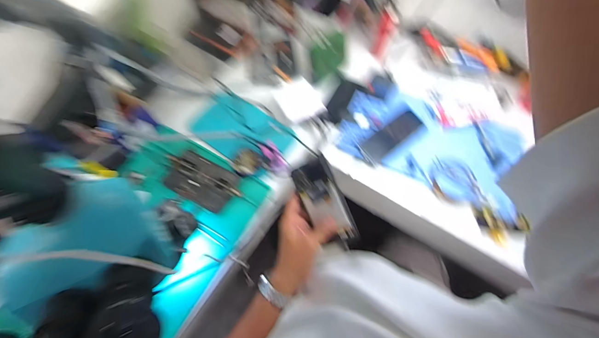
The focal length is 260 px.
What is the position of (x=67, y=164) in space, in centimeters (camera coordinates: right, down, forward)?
(-26.1, -0.5, 29.1)

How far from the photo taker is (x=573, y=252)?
124 mm

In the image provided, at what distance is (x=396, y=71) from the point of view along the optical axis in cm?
66.7

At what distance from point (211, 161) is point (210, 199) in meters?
0.080

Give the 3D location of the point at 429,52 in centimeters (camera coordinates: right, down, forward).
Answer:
(33.6, -30.1, 66.8)

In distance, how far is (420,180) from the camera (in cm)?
54.6

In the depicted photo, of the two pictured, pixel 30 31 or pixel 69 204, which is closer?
pixel 69 204

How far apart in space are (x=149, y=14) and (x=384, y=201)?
2.094 ft

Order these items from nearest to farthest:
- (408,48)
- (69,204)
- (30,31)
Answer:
1. (69,204)
2. (30,31)
3. (408,48)

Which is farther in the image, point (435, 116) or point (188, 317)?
point (435, 116)

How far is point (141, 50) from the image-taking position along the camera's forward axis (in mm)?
559

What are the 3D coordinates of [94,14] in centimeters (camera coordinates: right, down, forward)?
(-28.0, -21.1, 35.1)

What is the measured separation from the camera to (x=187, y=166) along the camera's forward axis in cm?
53.6

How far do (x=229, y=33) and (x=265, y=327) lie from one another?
65.3 centimetres

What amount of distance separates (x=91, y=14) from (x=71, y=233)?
0.985 ft

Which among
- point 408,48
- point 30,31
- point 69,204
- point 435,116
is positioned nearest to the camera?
point 69,204

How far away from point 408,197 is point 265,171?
0.305 m

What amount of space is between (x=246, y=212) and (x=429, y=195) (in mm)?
379

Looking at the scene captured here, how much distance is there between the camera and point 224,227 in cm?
50.2

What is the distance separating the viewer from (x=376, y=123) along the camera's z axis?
23.46 inches

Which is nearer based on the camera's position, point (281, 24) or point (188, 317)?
point (188, 317)

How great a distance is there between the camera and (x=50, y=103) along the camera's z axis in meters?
0.334

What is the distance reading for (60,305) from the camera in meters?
0.212
